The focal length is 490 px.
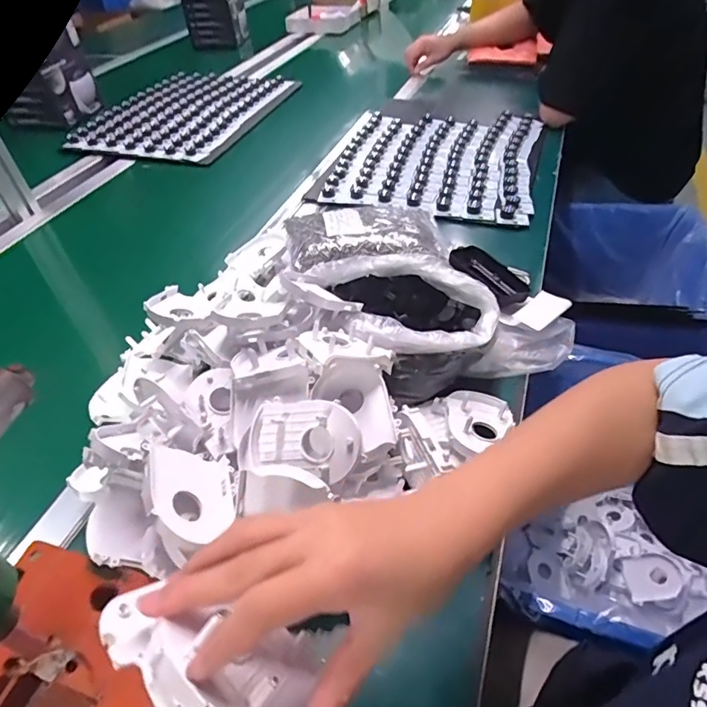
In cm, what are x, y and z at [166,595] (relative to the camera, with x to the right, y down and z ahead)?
(-8.5, 11.0, 22.1)

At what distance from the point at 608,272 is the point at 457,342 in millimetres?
845

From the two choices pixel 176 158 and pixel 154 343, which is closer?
pixel 154 343

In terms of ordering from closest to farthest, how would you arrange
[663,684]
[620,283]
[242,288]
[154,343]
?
1. [663,684]
2. [154,343]
3. [242,288]
4. [620,283]

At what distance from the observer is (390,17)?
5.734ft

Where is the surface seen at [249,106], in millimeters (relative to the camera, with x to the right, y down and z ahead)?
(-230, -550, 1079)

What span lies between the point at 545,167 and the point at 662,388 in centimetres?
64.7

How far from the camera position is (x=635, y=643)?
1.568 feet

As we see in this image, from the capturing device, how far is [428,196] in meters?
0.777

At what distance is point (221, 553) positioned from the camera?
0.768 ft

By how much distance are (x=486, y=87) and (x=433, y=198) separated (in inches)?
22.27

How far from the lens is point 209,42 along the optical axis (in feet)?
4.532

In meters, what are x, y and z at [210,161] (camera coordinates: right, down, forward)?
(-0.274, -0.369, 0.931)

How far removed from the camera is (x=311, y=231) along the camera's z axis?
0.640 meters

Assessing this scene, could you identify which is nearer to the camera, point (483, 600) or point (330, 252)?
point (483, 600)

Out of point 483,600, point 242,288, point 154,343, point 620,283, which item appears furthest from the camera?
point 620,283

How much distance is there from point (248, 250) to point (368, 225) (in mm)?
173

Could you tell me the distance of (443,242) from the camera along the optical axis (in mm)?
674

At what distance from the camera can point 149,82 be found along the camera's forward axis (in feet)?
3.836

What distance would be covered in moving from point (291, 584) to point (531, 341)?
1.352 ft

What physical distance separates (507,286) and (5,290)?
0.826 meters

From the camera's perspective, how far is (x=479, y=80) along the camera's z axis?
114.2 centimetres

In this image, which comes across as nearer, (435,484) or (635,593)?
(435,484)
